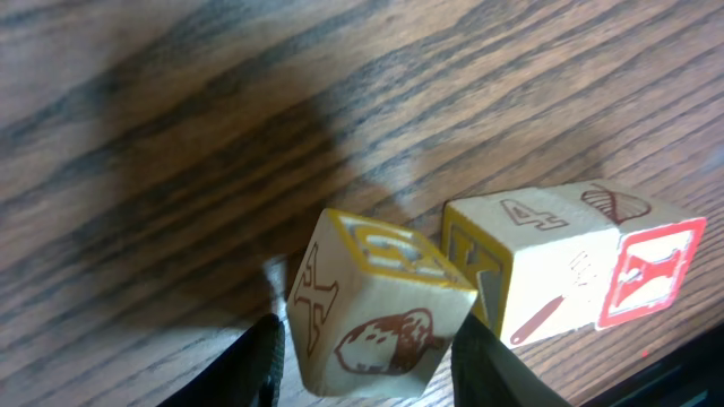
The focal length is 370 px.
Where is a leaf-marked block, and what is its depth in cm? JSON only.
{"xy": [380, 301], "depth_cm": 7.1}
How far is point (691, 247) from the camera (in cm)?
9.8
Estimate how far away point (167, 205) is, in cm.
7.9
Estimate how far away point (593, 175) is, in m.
0.12
